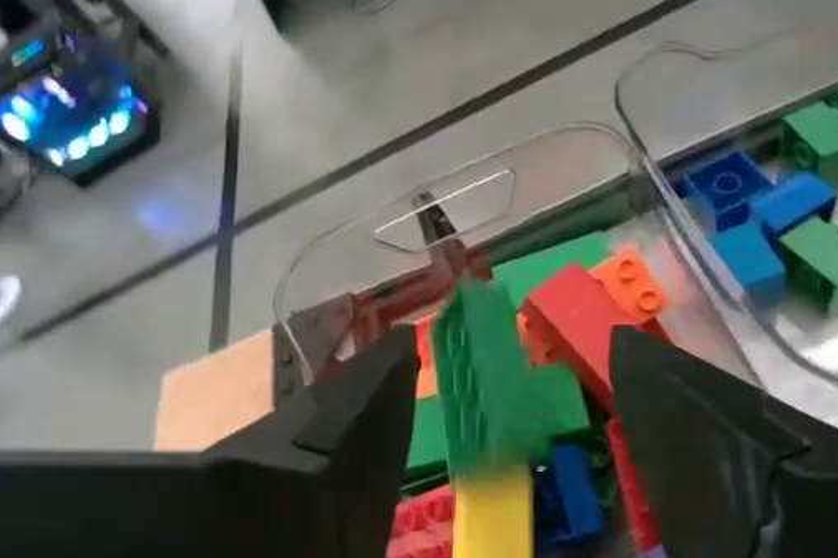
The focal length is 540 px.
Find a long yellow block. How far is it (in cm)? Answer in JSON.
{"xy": [495, 505], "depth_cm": 18.6}
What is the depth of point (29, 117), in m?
2.499
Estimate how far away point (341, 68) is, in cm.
236.6
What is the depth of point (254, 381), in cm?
37.4
